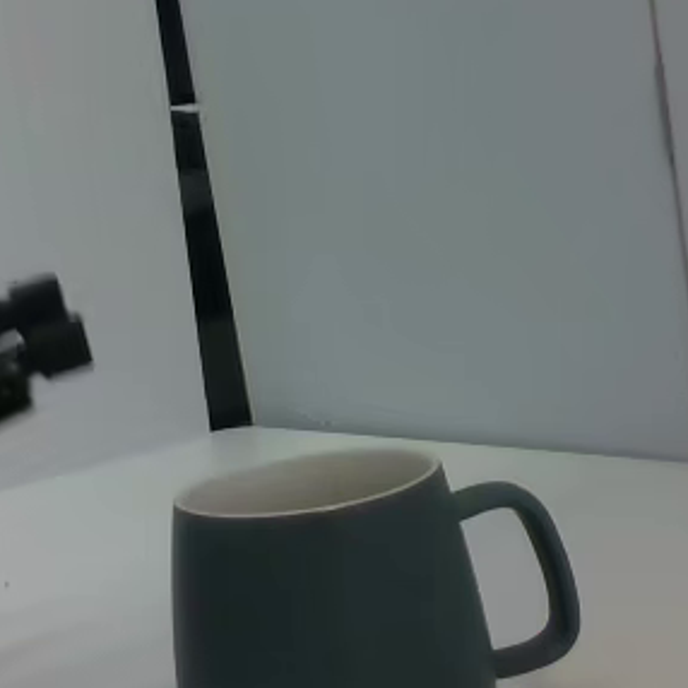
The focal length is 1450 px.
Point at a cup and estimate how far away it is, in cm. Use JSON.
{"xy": [340, 667], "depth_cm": 39.1}
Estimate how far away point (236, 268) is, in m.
1.025
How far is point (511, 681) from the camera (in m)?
0.479
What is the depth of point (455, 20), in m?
0.816
